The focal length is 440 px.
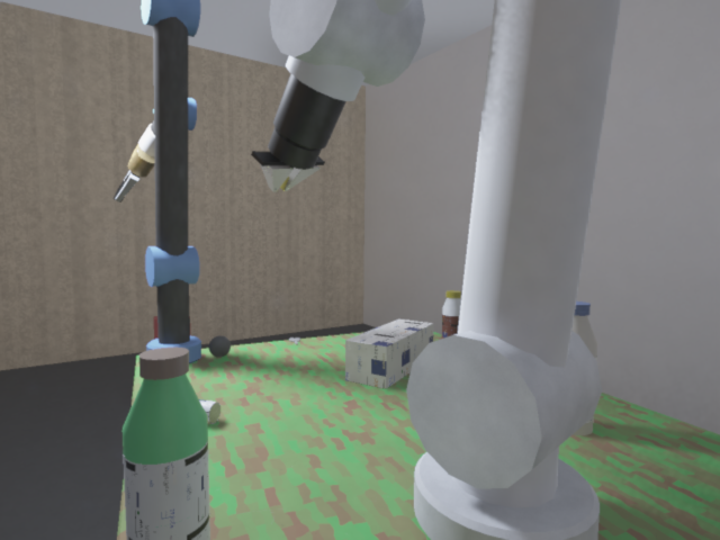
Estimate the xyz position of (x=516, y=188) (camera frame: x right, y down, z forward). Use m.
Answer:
(0.107, -0.055, 0.296)

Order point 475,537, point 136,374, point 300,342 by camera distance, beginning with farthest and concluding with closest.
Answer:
point 300,342 → point 136,374 → point 475,537

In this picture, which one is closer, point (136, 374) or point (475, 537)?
point (475, 537)

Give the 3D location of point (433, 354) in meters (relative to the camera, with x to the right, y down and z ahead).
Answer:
(0.056, 0.065, 0.331)

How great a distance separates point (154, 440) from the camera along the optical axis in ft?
0.873

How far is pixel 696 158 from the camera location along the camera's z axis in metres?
2.163

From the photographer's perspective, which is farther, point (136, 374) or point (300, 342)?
point (300, 342)

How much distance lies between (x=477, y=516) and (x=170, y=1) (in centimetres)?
79.9

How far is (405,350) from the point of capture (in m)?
0.711

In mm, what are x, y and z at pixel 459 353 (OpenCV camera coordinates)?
(72, 61, 314)

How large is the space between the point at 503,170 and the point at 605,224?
2.619 metres

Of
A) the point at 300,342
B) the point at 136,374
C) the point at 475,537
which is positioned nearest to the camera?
the point at 475,537

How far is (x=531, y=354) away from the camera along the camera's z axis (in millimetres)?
305

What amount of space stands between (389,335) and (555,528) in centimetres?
43.1

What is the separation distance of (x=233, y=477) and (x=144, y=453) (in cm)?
17.4

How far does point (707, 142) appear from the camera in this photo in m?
2.126

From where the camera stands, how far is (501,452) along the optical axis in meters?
0.295

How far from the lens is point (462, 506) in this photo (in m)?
0.320

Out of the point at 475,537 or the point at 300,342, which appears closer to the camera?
the point at 475,537

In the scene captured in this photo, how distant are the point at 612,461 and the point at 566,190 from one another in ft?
1.067

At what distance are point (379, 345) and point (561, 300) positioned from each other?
379mm

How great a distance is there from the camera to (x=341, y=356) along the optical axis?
0.829 metres

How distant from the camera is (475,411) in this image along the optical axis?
308 millimetres
